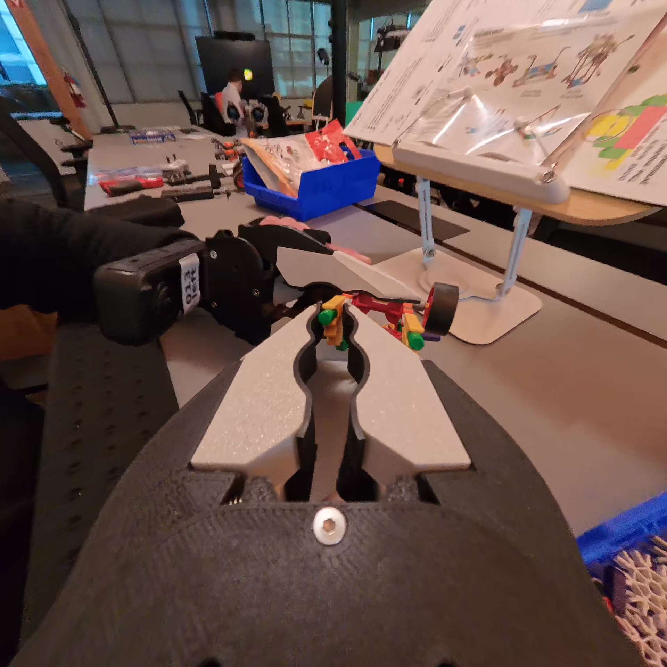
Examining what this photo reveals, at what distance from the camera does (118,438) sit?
0.230m

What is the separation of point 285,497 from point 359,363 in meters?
0.167

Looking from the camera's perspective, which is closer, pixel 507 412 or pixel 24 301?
pixel 507 412

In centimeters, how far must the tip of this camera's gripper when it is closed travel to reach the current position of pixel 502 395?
22.9

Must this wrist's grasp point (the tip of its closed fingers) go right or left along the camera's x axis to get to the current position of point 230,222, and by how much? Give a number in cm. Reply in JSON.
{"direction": "left", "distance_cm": 23.5}

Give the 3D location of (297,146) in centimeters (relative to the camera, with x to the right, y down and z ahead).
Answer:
(-9.6, -50.4, 75.2)

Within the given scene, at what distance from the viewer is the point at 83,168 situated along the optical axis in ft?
5.202

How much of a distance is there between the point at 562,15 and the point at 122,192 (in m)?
0.981

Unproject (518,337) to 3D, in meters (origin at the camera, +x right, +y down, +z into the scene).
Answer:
(0.230, 0.005, 0.347)

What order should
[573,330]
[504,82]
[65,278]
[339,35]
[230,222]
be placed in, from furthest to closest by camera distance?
1. [339,35]
2. [230,222]
3. [573,330]
4. [65,278]
5. [504,82]

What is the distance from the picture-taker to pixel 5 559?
0.200 m

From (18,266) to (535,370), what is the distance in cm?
56.9

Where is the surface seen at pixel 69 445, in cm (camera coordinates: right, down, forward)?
(-21.2, 9.0, 22.5)

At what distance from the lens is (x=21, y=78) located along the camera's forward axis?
4220 mm

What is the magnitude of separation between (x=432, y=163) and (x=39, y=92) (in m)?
7.175

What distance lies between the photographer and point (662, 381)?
29.5cm

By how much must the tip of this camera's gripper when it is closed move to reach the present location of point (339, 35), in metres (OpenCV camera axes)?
(0.019, -0.955, 0.760)

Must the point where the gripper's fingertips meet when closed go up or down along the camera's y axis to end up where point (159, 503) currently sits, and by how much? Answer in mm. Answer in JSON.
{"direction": "down", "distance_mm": 49}

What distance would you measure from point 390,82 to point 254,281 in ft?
1.416

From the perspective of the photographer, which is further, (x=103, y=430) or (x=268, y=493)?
(x=103, y=430)

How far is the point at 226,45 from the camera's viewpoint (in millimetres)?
4988

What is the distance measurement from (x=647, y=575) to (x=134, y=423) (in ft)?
1.239

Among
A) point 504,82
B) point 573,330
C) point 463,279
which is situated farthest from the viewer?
point 463,279

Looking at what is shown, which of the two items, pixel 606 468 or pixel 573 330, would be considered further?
pixel 573 330

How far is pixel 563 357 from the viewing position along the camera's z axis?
32.2cm

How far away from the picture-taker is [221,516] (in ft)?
0.166

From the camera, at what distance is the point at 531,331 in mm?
355
